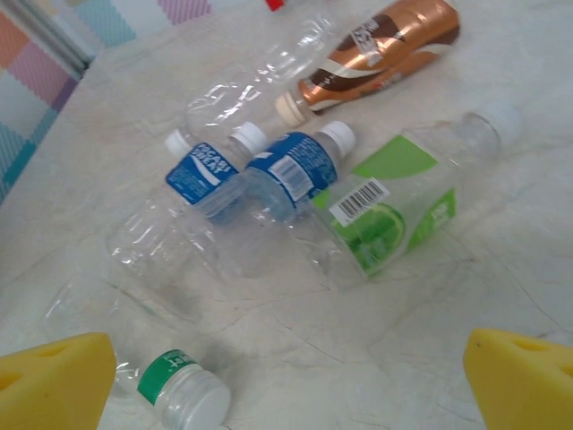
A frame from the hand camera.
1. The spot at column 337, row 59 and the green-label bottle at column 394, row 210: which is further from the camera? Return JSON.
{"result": "spot at column 337, row 59"}
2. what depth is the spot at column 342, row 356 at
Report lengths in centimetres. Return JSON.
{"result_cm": 22.8}
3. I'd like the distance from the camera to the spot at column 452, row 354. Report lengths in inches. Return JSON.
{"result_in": 8.0}
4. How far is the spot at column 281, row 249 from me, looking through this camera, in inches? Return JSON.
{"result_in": 11.3}
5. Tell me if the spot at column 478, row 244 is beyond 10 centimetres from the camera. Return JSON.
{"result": true}
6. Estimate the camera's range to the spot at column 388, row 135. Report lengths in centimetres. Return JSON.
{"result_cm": 30.0}
